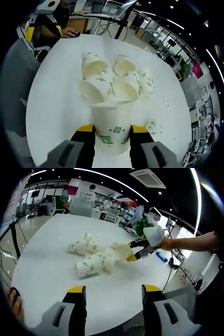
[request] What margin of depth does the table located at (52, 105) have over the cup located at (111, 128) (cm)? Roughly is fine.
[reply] Depth difference is 7cm.
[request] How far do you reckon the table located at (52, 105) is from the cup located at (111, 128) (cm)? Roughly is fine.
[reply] Best guess: 17cm.
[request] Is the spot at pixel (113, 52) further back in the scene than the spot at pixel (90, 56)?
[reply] yes
